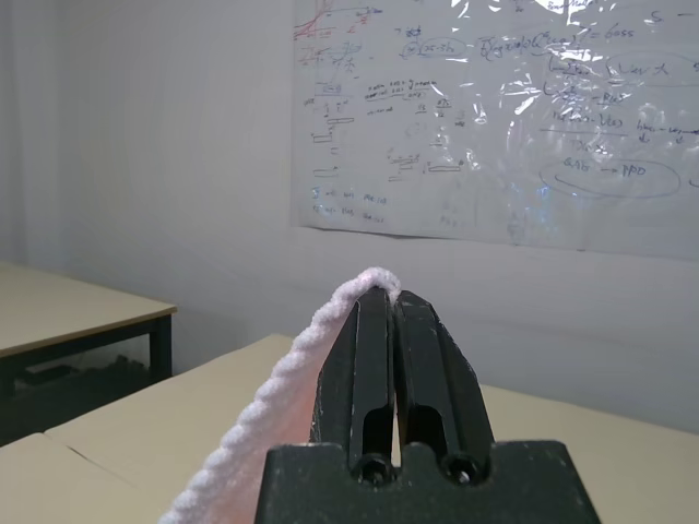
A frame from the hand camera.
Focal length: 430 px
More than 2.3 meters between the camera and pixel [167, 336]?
no
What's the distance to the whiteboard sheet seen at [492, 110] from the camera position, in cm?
114.9 centimeters
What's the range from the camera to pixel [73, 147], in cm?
199.7 centimeters
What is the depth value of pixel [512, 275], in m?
1.189 meters
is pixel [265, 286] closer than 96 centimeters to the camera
no
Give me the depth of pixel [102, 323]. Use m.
1.136 meters
